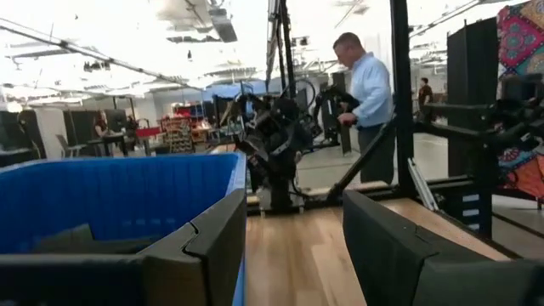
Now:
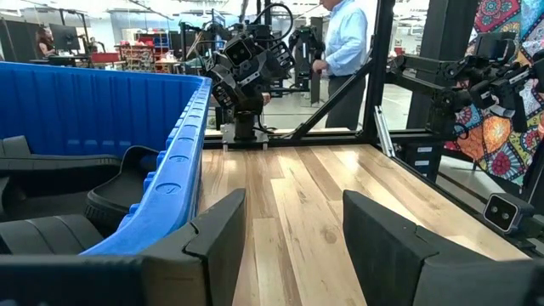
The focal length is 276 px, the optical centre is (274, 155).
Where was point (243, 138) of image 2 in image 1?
[279, 204]
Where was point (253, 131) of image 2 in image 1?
[288, 195]
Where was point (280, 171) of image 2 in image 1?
[319, 236]
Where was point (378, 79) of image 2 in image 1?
[406, 133]
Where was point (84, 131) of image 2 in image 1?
[135, 213]
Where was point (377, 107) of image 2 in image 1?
[410, 159]
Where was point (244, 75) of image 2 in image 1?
[275, 145]
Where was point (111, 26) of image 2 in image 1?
[154, 104]
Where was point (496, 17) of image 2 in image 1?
[522, 50]
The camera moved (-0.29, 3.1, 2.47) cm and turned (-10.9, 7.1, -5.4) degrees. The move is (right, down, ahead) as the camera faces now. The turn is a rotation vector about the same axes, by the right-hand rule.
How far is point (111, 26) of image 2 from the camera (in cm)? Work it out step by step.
Match in image 1: (154, 104)
Lens distortion: small
Without the rotation = (154, 104) rotated by (10.9, -7.1, 5.4) degrees = (110, 27)
Shift in x = 110 - 111 = -1 px, too small to triangulate
Depth: about 481.0 cm
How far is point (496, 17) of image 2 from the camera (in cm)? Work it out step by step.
Match in image 1: (522, 50)
Lens distortion: small
Without the rotation = (522, 50) rotated by (10.9, -7.1, 5.4) degrees = (494, 22)
Shift in y = 22 - 17 = 5 px, too small to triangulate
Depth: about 234.1 cm
